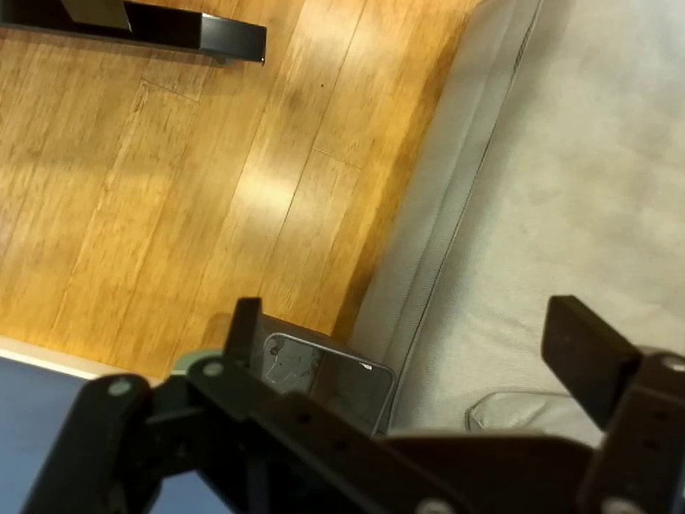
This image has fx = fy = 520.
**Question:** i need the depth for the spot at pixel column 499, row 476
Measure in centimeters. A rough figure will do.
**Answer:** The depth is 9 cm.

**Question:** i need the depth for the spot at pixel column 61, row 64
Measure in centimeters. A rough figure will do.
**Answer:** The depth is 109 cm.

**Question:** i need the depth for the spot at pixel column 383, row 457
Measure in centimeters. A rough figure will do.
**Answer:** The depth is 8 cm.

